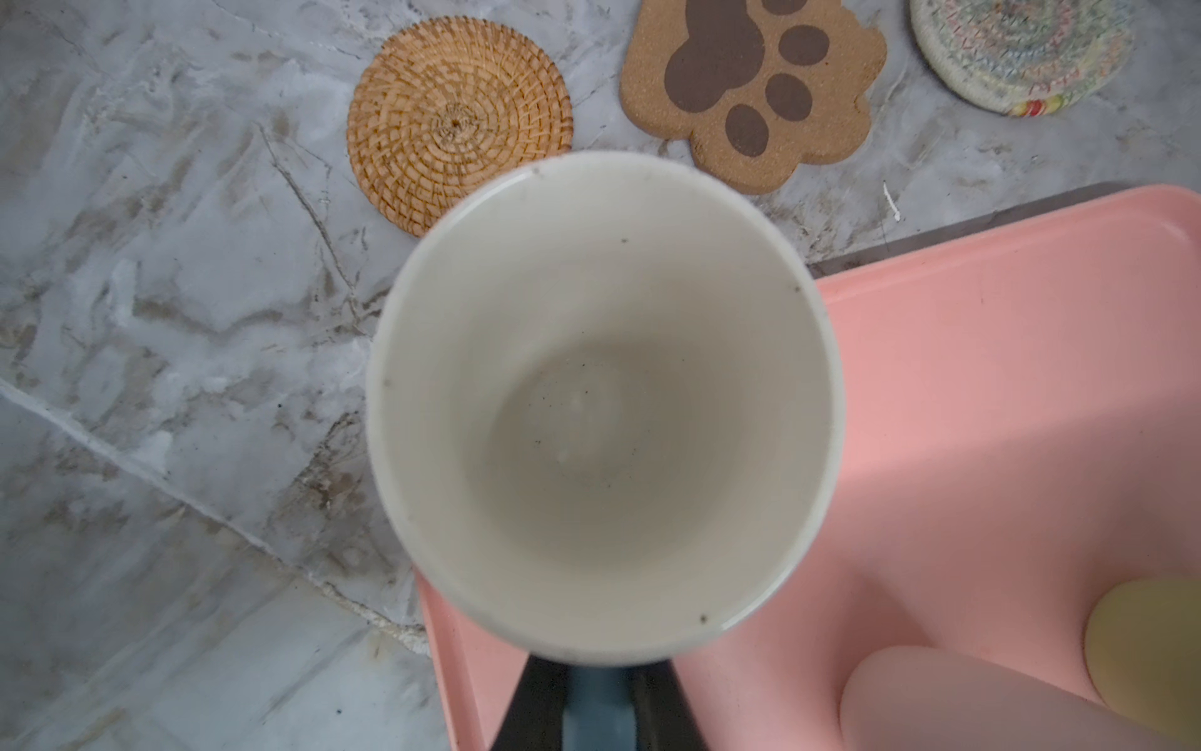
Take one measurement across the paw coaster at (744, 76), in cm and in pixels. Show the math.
True span ≈ 11.5 cm
Opposite edges: (620, 96), (864, 96)
Span in pixels = 864 - 620 = 244 px
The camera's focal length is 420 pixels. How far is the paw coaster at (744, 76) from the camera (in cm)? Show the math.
Depth = focal length · true span / span in pixels = 420 · 11.5 / 244 = 19.8 cm
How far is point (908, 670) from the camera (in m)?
0.154
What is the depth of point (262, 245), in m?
0.197
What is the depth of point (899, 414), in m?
0.189
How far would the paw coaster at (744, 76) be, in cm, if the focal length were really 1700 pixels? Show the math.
Depth = focal length · true span / span in pixels = 1700 · 11.5 / 244 = 80.1 cm
